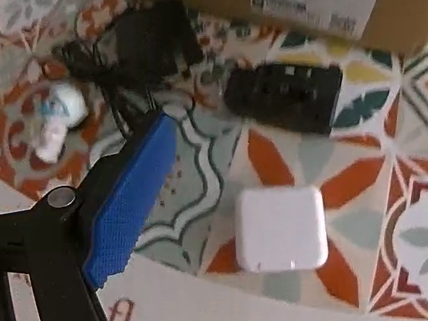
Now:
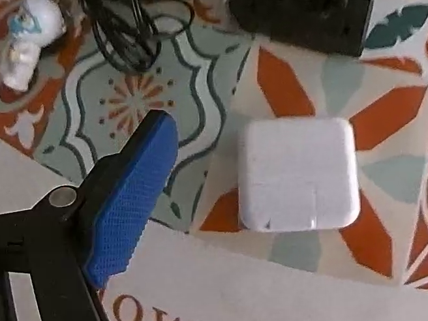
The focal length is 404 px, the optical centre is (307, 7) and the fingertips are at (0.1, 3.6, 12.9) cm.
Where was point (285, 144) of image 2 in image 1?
[270, 205]
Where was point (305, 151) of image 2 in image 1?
[285, 211]
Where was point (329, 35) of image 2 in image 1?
[304, 120]
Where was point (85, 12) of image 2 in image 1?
[102, 96]
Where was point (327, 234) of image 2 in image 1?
[306, 274]
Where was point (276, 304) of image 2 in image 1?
out of view
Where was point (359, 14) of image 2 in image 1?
[327, 104]
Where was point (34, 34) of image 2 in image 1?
[63, 117]
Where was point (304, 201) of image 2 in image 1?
[285, 248]
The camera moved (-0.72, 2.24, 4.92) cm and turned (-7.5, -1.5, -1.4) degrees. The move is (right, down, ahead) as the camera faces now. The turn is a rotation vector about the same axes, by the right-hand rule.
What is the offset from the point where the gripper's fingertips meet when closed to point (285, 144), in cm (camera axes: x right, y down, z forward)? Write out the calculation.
Same point in image 1: (270, 205)
Lens distortion: too large to triangulate
Depth: about 14.4 cm
Right of the camera: about -0.8 cm
Down from the camera: about 5.1 cm
Offset = (right, down, depth) - fingertips = (-0.8, 5.1, 14.4) - (0.1, 3.6, 12.9) = (-0.9, 1.5, 1.5) cm
Is that point where the fingertips would close? maybe
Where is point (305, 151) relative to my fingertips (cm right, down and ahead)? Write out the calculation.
Same point in image 1: (285, 211)
Lens distortion: too large to triangulate
Depth: about 14.3 cm
Right of the camera: about -0.1 cm
Down from the camera: about 5.3 cm
Offset = (right, down, depth) - fingertips = (-0.1, 5.3, 14.3) - (0.1, 3.6, 12.9) = (-0.2, 1.7, 1.4) cm
Is that point where the fingertips would close? no
